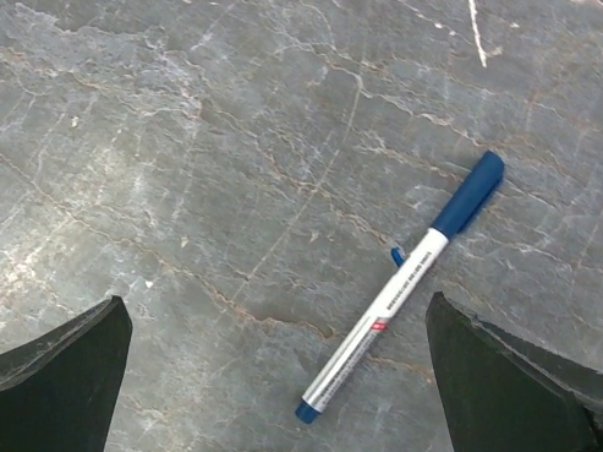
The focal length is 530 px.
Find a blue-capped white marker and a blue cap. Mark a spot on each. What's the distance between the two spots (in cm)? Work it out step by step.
Blue-capped white marker: at (475, 190), depth ≈ 22.9 cm
Blue cap: at (306, 413), depth ≈ 22.6 cm
Gap in the image plane ≈ 12.0 cm
Depth gap = 22.9 - 22.6 = 0.3 cm
Straight-line distance = √(gap in the image plane² + depth gap²) = √(12.0² + 0.3²) = 12.0 cm
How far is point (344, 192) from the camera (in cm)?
23.7
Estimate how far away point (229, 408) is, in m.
0.23
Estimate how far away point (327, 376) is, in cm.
22.5
